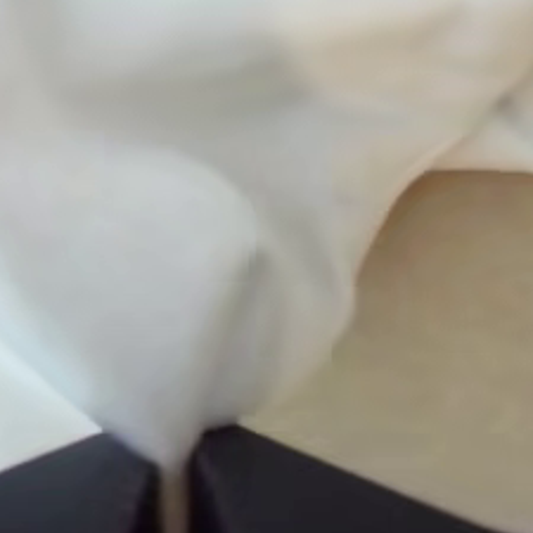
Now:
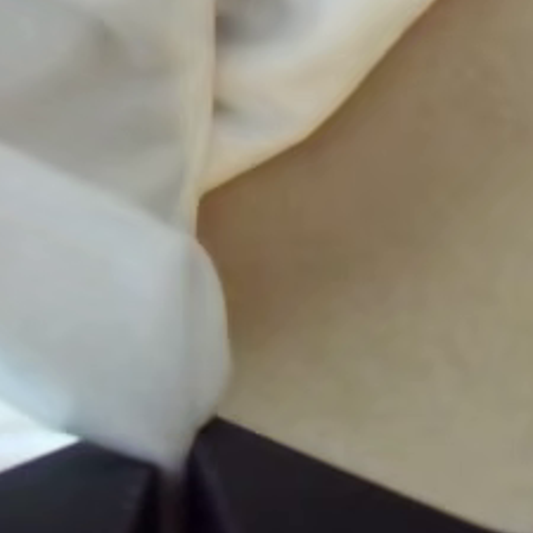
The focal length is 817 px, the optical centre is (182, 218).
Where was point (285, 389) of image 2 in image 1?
out of view
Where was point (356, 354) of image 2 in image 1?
out of view
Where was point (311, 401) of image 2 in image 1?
out of view
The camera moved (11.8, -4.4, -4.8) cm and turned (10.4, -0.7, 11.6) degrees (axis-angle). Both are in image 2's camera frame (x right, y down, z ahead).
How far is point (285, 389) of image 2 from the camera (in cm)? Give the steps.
Match in image 1: out of view, so can't triangulate
Depth by eye ≈ 19.2 cm
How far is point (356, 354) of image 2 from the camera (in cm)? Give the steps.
Match in image 1: out of view, so can't triangulate
Depth by eye ≈ 18.6 cm
